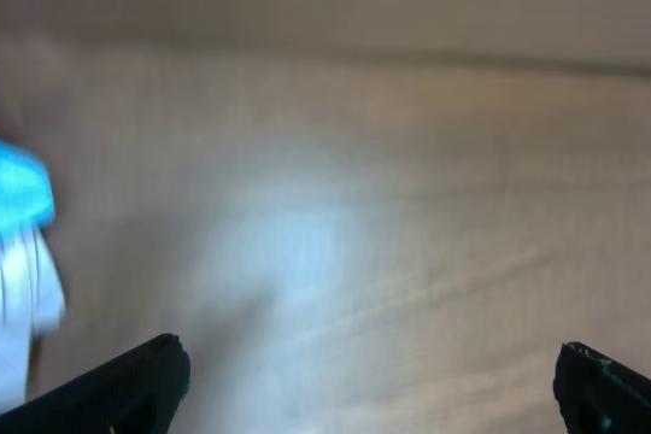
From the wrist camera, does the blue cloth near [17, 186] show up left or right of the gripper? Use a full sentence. In this image, the blue cloth near [17, 186] sits on the gripper's left.
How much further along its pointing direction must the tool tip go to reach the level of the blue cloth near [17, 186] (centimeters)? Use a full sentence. The approach-axis offset between the TCP and the blue cloth near [17, 186] is 16.2 centimeters.
